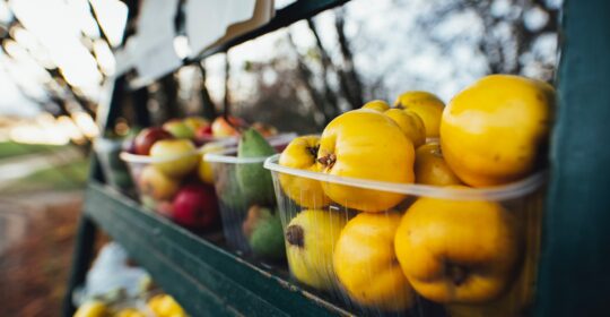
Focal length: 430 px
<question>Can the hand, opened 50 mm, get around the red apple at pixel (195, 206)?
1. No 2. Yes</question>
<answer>1. No</answer>
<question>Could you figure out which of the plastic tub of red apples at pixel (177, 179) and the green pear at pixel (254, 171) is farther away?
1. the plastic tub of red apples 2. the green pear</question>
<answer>1. the plastic tub of red apples</answer>
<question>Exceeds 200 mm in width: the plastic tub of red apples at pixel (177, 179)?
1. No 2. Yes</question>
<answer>1. No</answer>
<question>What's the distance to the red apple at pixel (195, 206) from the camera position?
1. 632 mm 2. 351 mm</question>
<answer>1. 632 mm</answer>
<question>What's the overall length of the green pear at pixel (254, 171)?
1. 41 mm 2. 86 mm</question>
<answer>2. 86 mm</answer>
